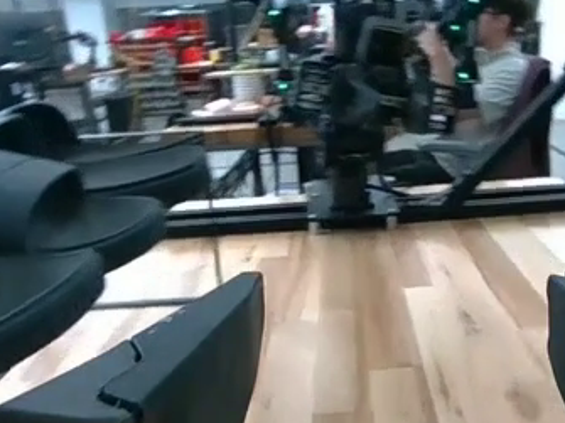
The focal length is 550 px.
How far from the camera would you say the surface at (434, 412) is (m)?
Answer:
I'd estimate 0.390 meters.
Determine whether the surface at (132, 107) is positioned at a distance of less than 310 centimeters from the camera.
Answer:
No.
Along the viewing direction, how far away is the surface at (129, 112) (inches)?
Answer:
I'd estimate 199.1 inches.
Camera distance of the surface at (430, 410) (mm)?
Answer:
393 millimeters or so.
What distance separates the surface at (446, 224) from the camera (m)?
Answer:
0.763 meters.
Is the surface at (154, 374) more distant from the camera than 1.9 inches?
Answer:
Yes.
